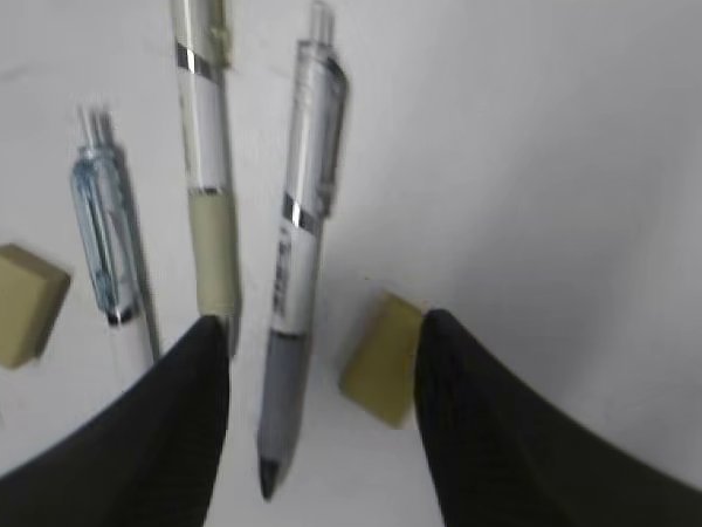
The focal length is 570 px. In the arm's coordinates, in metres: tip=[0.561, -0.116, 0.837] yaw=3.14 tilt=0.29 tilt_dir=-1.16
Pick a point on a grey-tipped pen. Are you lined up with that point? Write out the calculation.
Grey-tipped pen: pixel (297, 248)
Spot straight below the gripper: (340, 299)
Offset right in the picture ≈ -0.012 m
Offset up in the picture ≈ 0.015 m
Picture right, in the arm's axes = (cos(yaw), sin(yaw)) = (cos(3.14), sin(3.14)) = (-1.000, 0.002)
Picture up, in the arm's axes = (-sin(yaw), cos(yaw)) = (-0.002, -1.000)
Move = offset right · picture right + offset up · picture up = -0.012 · (-1.000, 0.002) + 0.015 · (-0.002, -1.000) = (0.012, -0.015) m
Target = tip + move = (0.561, -0.116) + (0.012, -0.015) = (0.573, -0.131) m
Distance to move = √(0.012² + (-0.015)²) = 0.019 m
Lined up (within 0.02 m)? 0.019 < 0.02, so yes
